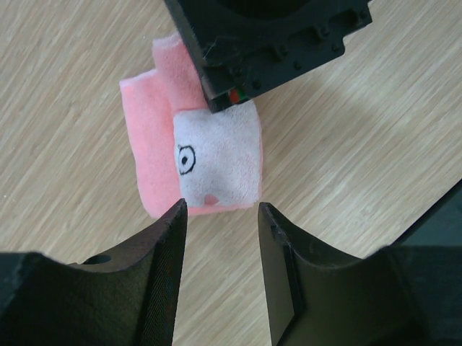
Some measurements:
1. Give the along-axis distance from the fingertip plane to the towel seen at (196, 155). Answer in centimeters. Format: JSON
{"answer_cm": 5.4}
2. My fingers vs the towel seen at (196, 155): how far apart, left to right in centimeters? Format: JSON Positive means right.
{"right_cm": -2.0}
